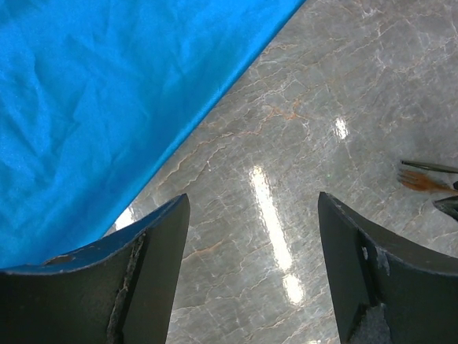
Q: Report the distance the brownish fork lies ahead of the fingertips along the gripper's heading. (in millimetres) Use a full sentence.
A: The along-axis distance from the fingertips to the brownish fork works out to 171 mm.
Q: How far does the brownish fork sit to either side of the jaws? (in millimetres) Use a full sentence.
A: The lateral shift required before the jaws line up with the brownish fork is 226 mm right.
